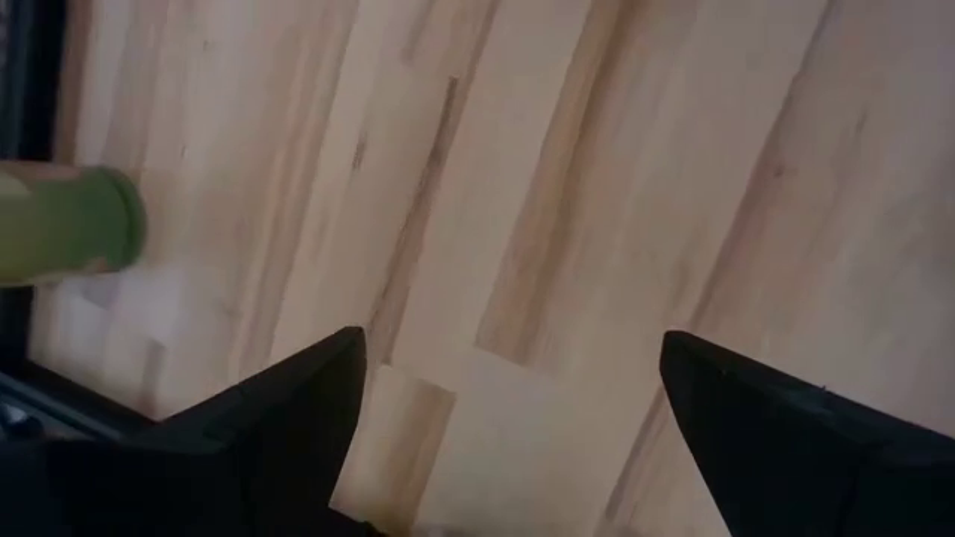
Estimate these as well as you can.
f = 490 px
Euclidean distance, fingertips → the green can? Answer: 27.5 cm
